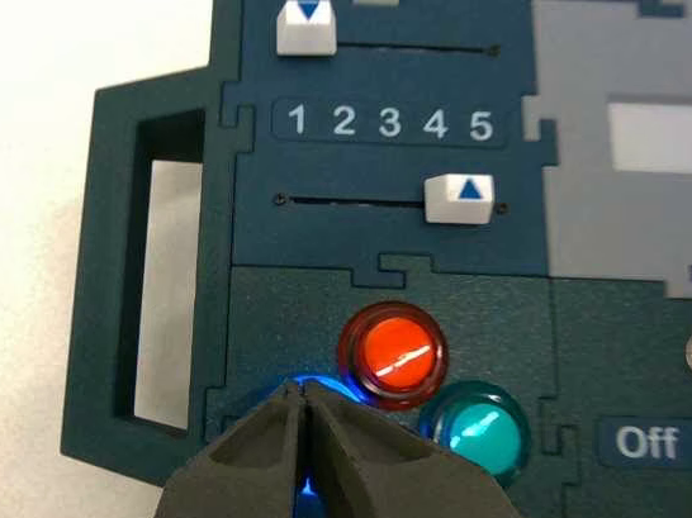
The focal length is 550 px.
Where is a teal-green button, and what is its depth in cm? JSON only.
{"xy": [482, 436], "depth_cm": 15.4}
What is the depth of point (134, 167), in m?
0.178
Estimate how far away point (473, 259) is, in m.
0.172
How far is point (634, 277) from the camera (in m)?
0.172
